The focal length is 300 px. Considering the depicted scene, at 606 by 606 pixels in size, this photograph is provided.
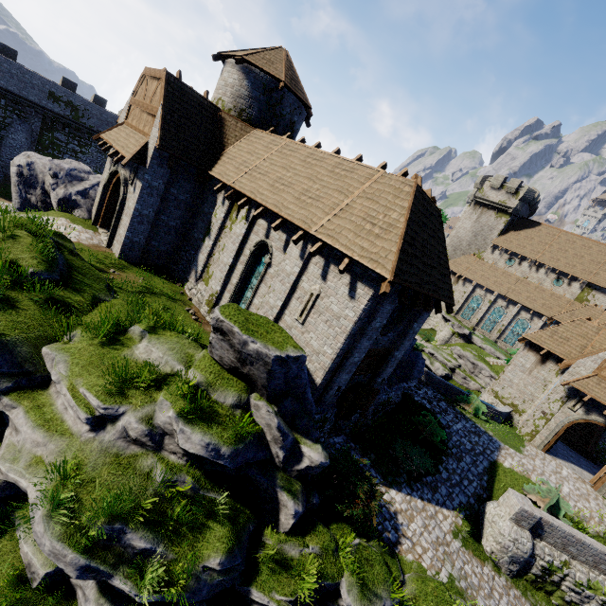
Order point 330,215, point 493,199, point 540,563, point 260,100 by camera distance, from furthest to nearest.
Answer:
point 493,199 > point 260,100 > point 540,563 > point 330,215

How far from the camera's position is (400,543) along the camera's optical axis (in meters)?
10.7

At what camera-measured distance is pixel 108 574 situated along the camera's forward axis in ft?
20.1

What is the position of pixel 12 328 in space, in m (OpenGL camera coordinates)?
(-7.52, -0.65, -7.85)

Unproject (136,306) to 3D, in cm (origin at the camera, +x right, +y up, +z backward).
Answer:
(-662, -13, -1206)

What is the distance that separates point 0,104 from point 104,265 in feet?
99.2

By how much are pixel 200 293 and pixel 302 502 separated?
34.4ft

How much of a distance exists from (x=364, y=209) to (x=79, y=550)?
1139cm

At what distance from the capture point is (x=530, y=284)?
1559 inches

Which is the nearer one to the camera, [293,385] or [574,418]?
[293,385]

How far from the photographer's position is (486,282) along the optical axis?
41.6m

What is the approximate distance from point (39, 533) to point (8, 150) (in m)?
39.5

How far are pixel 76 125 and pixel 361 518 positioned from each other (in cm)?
4388

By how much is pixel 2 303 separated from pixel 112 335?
286cm

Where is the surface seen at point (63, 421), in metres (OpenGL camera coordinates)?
(-5.74, -2.85, -7.27)

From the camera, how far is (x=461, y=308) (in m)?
43.3

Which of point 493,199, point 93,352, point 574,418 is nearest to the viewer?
point 93,352

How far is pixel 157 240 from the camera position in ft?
54.0

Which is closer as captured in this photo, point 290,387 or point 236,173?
point 290,387

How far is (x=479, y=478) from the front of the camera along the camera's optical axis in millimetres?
15383

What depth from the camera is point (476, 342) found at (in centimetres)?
3741

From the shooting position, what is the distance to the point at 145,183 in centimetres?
1448
